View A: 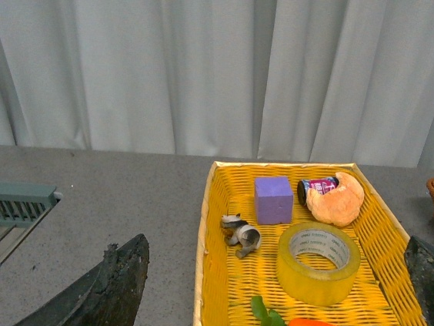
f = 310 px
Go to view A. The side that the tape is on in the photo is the right.
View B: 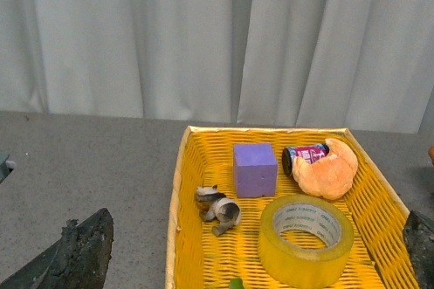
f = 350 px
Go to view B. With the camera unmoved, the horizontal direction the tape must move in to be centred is left.
